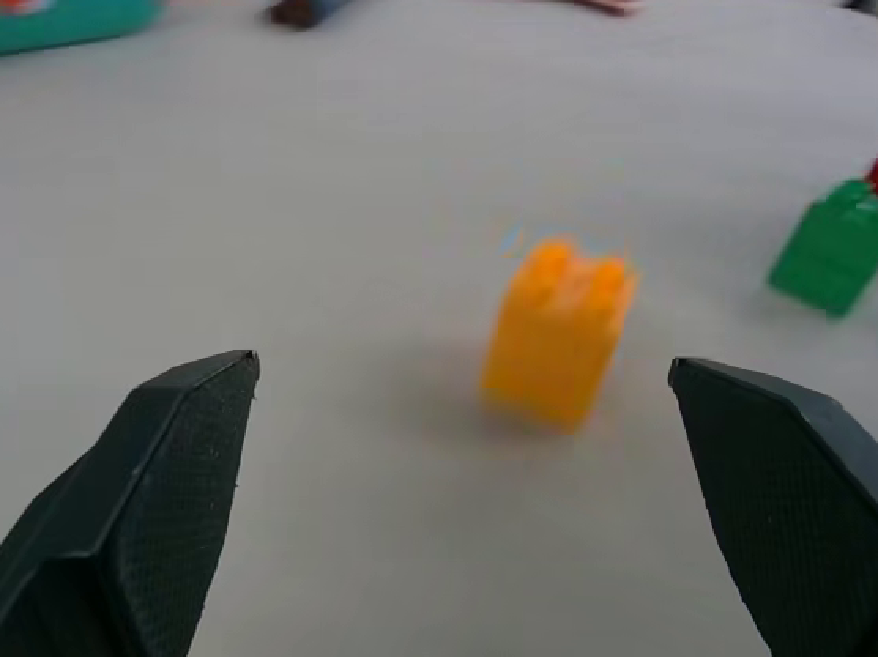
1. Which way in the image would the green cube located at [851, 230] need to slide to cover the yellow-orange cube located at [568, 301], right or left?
left
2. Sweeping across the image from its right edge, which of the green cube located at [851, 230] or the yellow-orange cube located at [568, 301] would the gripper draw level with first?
the green cube
